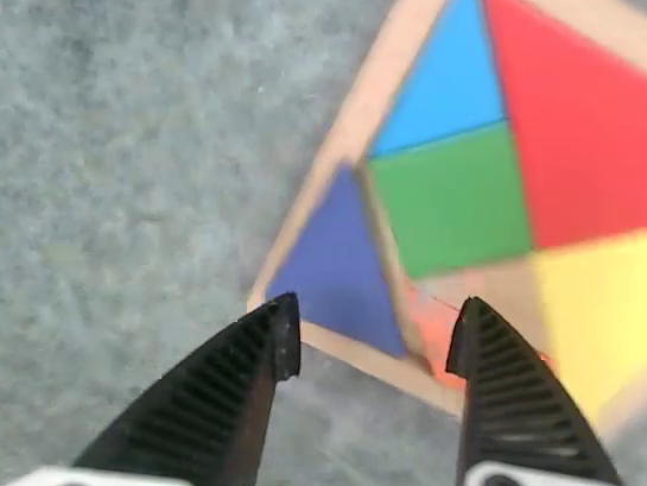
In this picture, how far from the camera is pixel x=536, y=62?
roughly 13.2 centimeters
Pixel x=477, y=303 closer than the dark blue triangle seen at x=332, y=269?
yes
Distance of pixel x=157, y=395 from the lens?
roughly 9.4 centimeters
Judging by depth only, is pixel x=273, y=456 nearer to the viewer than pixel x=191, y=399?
no
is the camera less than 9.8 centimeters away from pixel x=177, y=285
no
